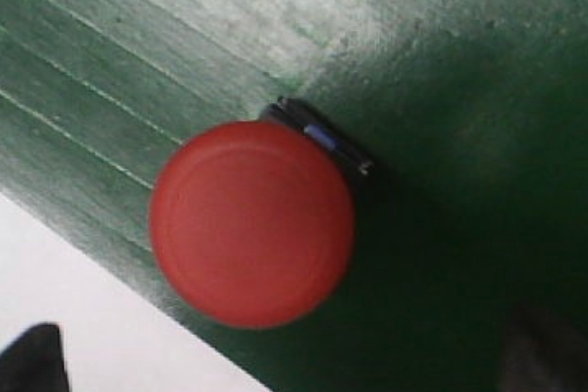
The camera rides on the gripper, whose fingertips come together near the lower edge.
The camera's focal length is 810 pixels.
Q: In a straight line, how far is the red button at pixel (252, 202) from the fingertips? (Unit: inches) Reply in plain English.
A: Right now, the red button at pixel (252, 202) is 1.5 inches from the gripper tips.
